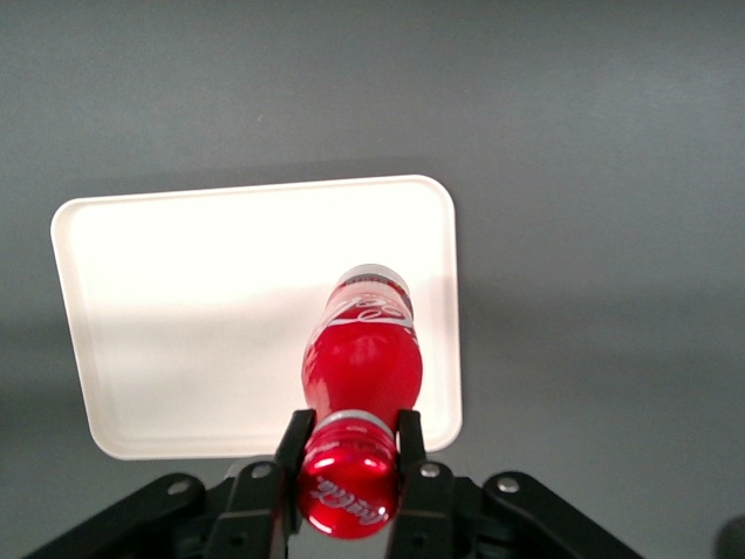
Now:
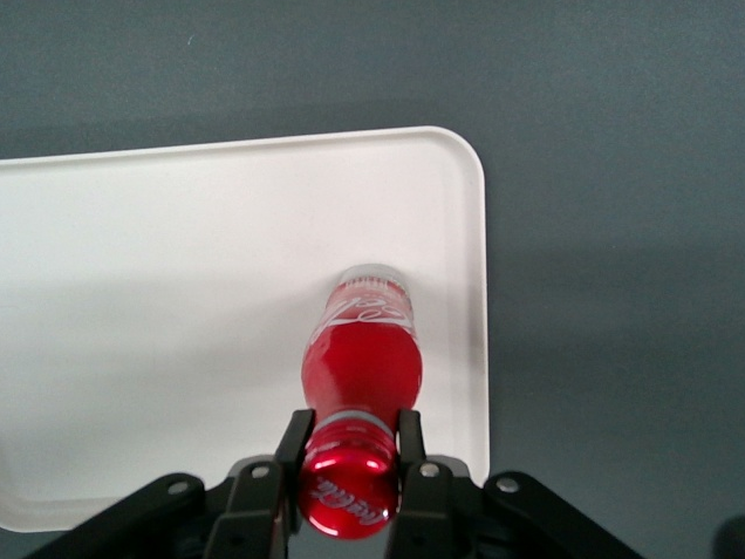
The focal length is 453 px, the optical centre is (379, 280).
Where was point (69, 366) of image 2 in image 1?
[164, 339]
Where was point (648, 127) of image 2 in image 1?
[568, 177]
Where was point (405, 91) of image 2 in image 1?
[400, 153]
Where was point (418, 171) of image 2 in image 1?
[409, 206]
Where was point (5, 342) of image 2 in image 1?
[122, 321]
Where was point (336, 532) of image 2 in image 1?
moved
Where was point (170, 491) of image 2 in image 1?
on the gripper
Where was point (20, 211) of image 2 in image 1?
[141, 231]
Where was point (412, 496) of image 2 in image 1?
on the gripper
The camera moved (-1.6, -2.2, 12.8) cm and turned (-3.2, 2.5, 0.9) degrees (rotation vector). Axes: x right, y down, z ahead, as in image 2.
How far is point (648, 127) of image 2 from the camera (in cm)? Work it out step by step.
Same point in image 1: (568, 177)
Lens distortion: small
Without the rotation = (568, 177) rotated by (3.2, -2.5, -0.9) degrees = (546, 149)
Parallax in x = 546 - 648 = -102 px
Pixels from centre = 546 - 379 = 167 px
Depth = (focal length · move right - pixels from centre · move ahead) / parallax = (453 · (-1.6) - 167 · 12.8) / (-102) = (-724.8 - 2137.6) / (-102) = -2862.4 / (-102) = 28.1 cm
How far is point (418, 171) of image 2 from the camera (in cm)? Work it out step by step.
Same point in image 1: (409, 206)
Lens distortion: small
Without the rotation = (409, 206) rotated by (3.2, -2.5, -0.9) degrees = (388, 180)
Parallax in x = 388 - 418 = -30 px
Pixels from centre = 388 - 379 = 9 px
Depth = (focal length · move right - pixels from centre · move ahead) / parallax = (453 · (-1.6) - 9 · 12.8) / (-30) = (-724.8 - 115.2) / (-30) = -840 / (-30) = 28.0 cm
